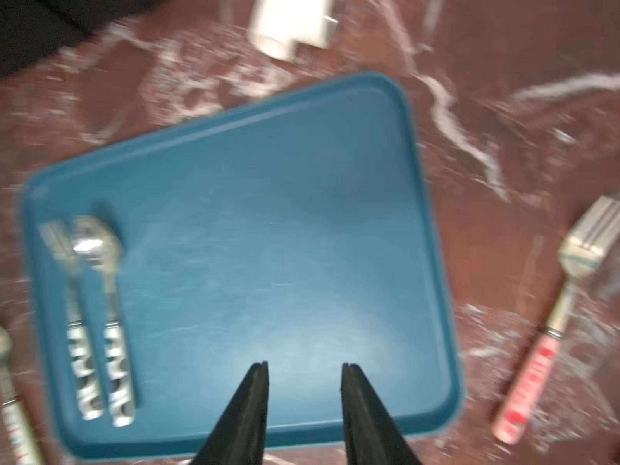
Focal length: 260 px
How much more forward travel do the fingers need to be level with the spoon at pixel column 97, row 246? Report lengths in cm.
14.1
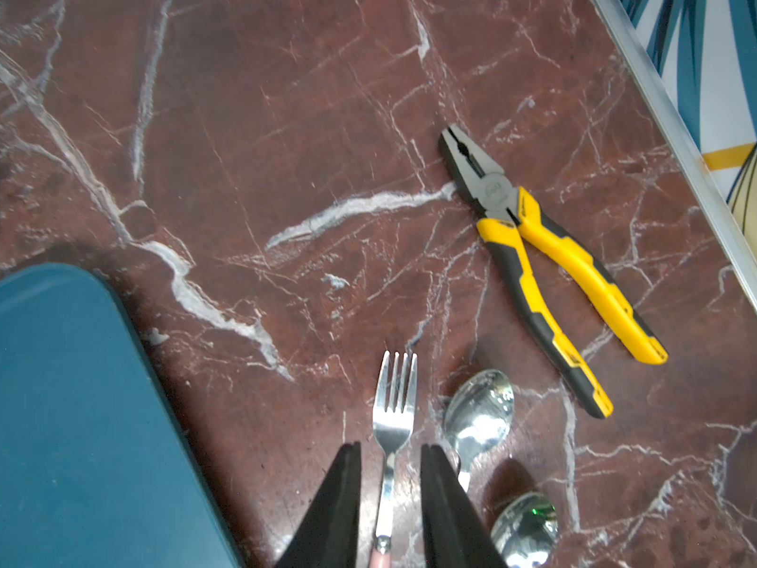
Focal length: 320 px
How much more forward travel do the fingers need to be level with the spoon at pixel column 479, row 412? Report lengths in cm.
6.1
